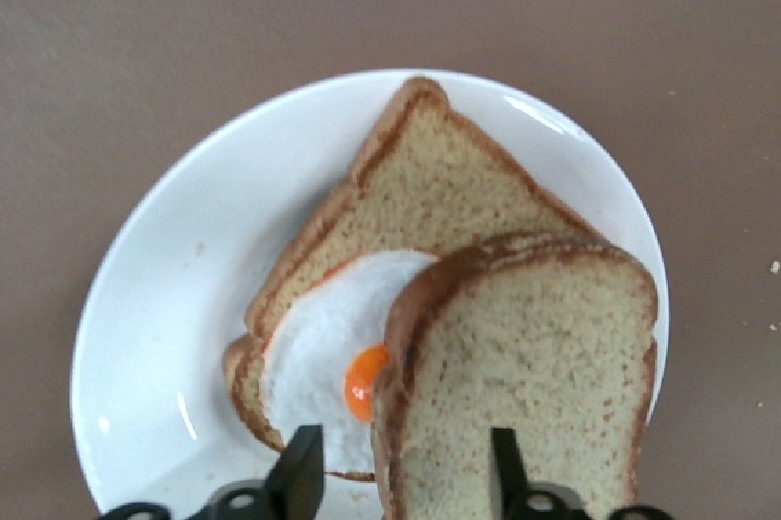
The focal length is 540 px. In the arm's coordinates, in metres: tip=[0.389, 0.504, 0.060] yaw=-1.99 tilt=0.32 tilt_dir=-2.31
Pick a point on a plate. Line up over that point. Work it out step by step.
Plate: pixel (160, 436)
Going straight down, the gripper lands at: (409, 457)
Offset right in the picture: about -0.075 m
Offset up in the picture: about 0.002 m
Picture right, in the arm's axes = (cos(yaw), sin(yaw)) = (cos(-1.99), sin(-1.99)) = (-0.407, -0.913)
Picture up, in the arm's axes = (-sin(yaw), cos(yaw)) = (0.913, -0.407)
Move = offset right * picture right + offset up * picture up = -0.075 * (-0.407, -0.913) + 0.002 * (0.913, -0.407) = (0.032, 0.068) m
New position = tip + move = (0.389, 0.504) + (0.032, 0.068) = (0.421, 0.572) m
Distance to move = sqrt(0.032^2 + 0.068^2) = 0.075 m
Lined up already (within 0.02 m)? 0.075 >= 0.02, so no
